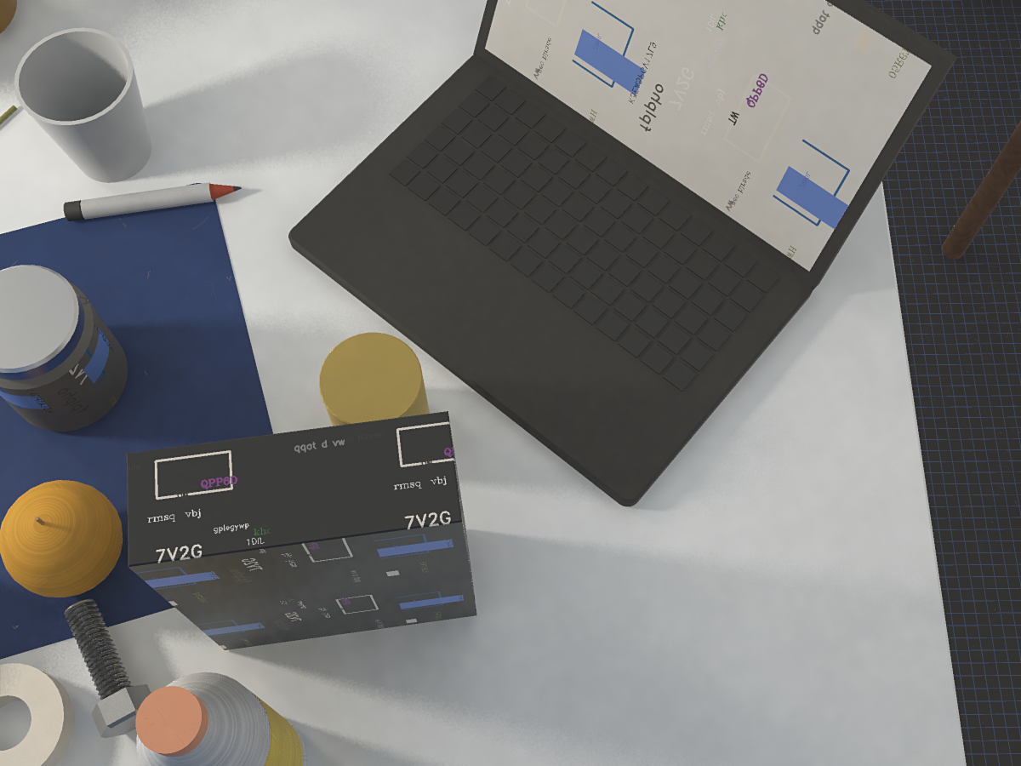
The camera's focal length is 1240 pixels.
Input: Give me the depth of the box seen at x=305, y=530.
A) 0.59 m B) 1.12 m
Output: A)
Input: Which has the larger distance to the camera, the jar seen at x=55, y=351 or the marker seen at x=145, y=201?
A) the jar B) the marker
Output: B)
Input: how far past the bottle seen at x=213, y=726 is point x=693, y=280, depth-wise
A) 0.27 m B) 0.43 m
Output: A)
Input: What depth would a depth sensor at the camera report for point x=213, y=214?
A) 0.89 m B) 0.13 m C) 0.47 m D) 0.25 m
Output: A)
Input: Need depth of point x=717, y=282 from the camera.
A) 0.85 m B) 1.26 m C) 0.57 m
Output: A)
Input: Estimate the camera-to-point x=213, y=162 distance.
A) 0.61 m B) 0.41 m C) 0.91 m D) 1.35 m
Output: C)
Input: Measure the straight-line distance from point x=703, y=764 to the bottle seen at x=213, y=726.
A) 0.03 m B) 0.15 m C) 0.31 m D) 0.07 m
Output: C)
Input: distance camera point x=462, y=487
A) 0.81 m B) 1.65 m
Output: A)
